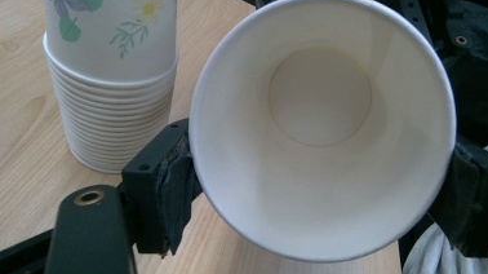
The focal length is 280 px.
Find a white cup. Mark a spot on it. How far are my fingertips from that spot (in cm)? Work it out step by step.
Where the fingertips would meet: pixel (298, 135), depth ~ 11.2 cm
White cup: pixel (320, 122), depth ~ 14.0 cm
Ahead = object depth - fingertip depth = 14.0 - 11.2 = 2.8 cm
Right of the fingertips ~ 1.4 cm
Down from the fingertips ~ -0.6 cm
Distance = sqrt(ahead**2 + right**2 + down**2) = sqrt(2.8**2 + 1.4**2 + (-0.6)**2) = 3.2 cm
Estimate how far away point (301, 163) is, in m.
0.125
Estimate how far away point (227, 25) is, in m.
0.409
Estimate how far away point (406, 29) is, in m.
0.073
